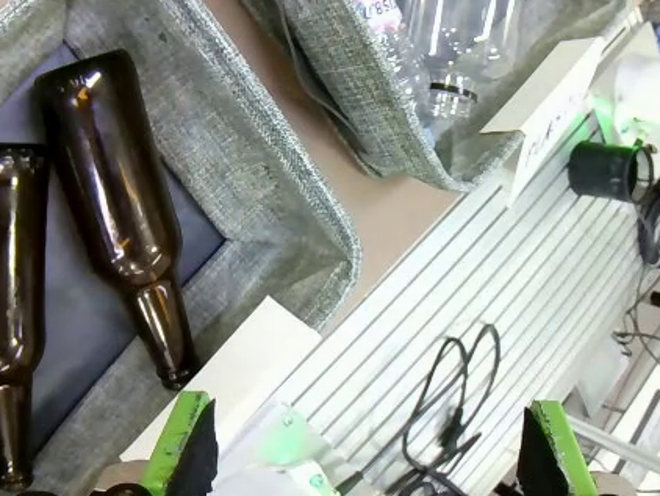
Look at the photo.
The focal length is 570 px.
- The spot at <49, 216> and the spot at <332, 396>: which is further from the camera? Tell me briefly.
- The spot at <332, 396> is further away.
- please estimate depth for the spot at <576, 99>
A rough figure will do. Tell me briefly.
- It's roughly 40 cm from the lens.
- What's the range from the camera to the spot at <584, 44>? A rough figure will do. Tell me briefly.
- I'd say 40 cm.
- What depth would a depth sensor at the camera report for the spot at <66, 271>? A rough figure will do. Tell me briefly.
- Approximately 31 cm.
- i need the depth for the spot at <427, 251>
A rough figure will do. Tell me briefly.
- Roughly 65 cm from the viewpoint.
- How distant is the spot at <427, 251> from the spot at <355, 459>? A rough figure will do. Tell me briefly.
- Close to 26 cm.
